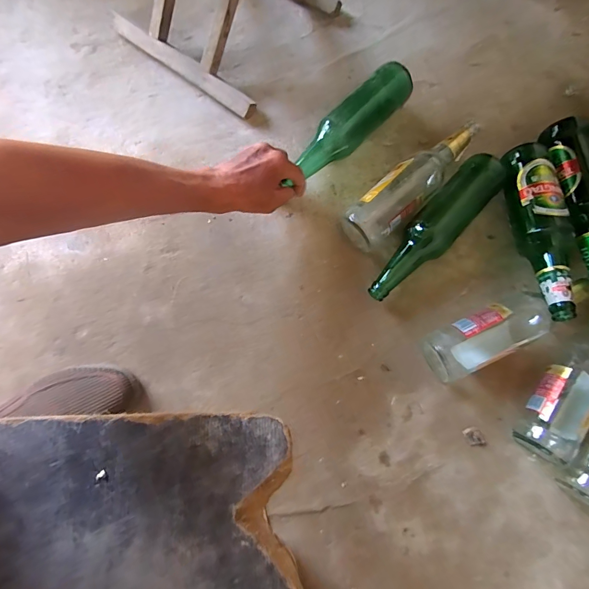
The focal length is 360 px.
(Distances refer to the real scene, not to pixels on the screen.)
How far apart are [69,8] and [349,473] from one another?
94.3 cm

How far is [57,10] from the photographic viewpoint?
26.24 inches

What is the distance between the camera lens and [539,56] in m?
0.65

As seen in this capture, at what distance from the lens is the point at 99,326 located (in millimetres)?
532

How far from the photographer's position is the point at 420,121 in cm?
61.1

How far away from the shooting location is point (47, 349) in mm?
527

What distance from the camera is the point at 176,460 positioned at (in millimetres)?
291

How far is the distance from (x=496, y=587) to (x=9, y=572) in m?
0.56

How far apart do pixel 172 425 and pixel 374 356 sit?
1.054 ft

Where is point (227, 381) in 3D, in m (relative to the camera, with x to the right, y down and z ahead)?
(-0.098, 0.126, 0.522)

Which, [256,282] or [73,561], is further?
[256,282]

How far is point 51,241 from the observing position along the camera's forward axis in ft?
1.80

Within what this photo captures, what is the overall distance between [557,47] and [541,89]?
0.10 m

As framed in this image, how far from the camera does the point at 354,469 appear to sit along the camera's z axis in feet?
1.64

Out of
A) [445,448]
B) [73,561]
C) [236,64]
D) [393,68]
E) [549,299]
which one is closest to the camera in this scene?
[73,561]

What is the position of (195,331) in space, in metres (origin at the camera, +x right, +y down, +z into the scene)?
(-0.146, 0.055, 0.531)

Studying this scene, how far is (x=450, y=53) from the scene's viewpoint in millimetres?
650

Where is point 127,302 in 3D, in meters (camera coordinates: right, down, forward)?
(-0.252, 0.013, 0.539)

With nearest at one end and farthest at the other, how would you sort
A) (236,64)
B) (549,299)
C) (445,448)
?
(549,299)
(445,448)
(236,64)

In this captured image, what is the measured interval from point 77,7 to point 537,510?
3.725 feet

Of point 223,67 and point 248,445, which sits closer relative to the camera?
point 248,445

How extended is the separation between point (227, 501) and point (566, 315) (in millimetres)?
451
